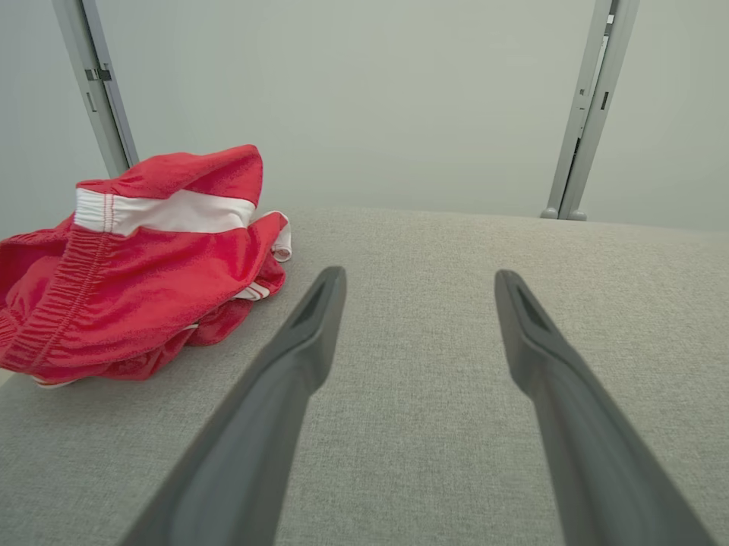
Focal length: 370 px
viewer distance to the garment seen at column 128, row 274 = 24.4 centimeters.
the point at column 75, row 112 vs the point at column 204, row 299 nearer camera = The point at column 204, row 299.
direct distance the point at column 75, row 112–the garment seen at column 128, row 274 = 63.8 centimeters.
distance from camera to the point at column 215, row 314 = 30.3 centimeters.
